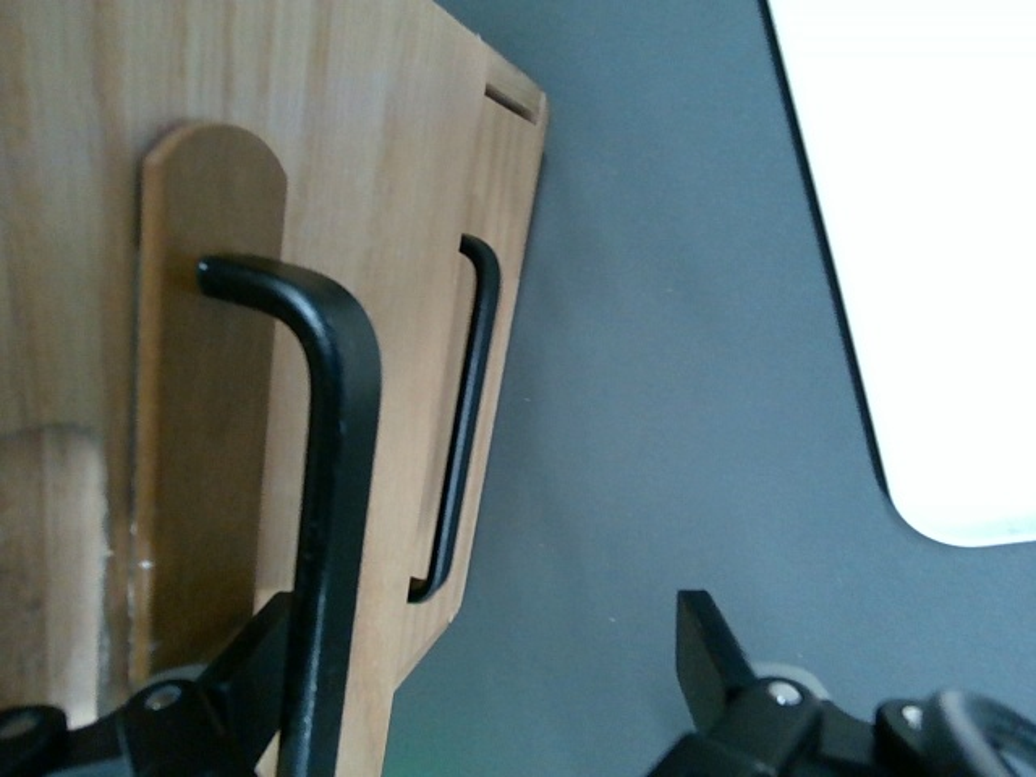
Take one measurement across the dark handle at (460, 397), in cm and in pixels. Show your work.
Real size ~ 15.9 cm
Edges: (431, 596), (483, 242)
Apparent size = sqrt((483 - 431)**2 + (596 - 242)**2) = 358 px
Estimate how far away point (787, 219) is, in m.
0.327
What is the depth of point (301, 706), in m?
0.118
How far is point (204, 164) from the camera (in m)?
0.115
